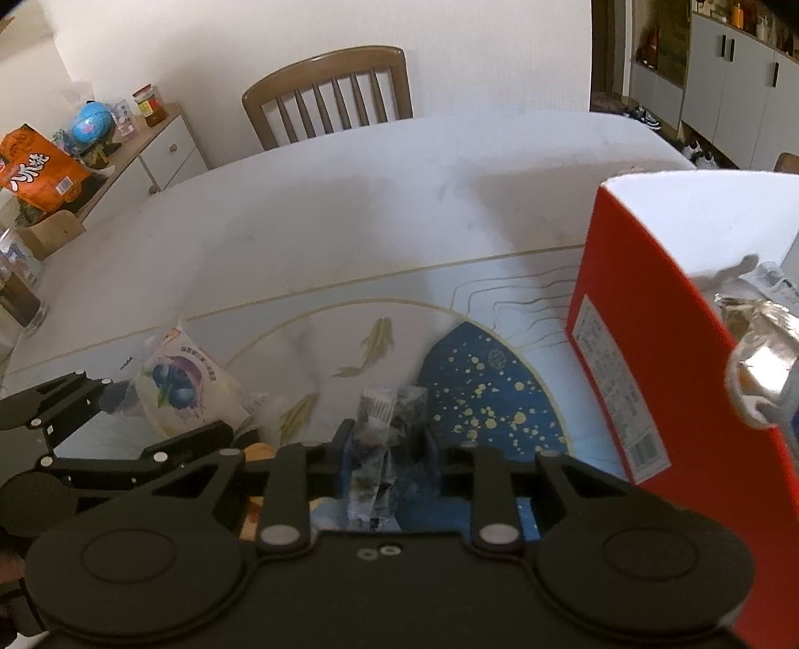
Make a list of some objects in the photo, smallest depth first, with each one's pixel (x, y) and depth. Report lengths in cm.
- blueberry snack package: [180, 389], 17.6 cm
- white cabinet: [135, 184], 68.4 cm
- glass jar: [148, 99], 74.9 cm
- wooden chair: [294, 79], 79.0 cm
- white cabinet: [167, 154], 80.9 cm
- white cabinet: [195, 165], 95.5 cm
- white cabinet: [648, 89], 166.3 cm
- shoe: [648, 120], 171.3 cm

